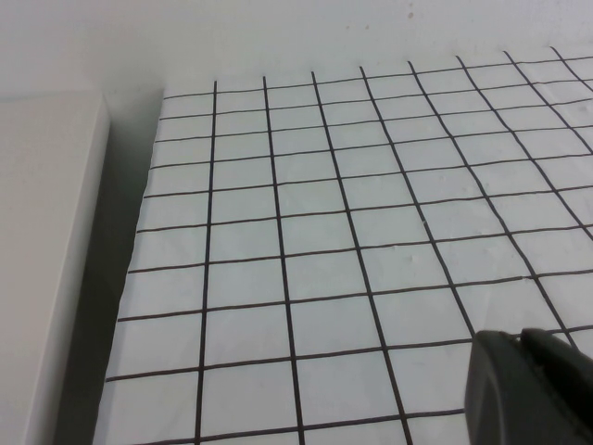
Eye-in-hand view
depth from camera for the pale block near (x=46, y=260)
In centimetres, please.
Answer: 40.1
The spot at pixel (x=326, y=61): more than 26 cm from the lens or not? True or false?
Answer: true
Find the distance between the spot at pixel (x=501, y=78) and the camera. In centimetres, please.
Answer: 56.9
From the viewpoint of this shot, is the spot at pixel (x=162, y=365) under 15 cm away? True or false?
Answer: false
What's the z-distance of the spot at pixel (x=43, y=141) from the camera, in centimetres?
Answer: 53.6
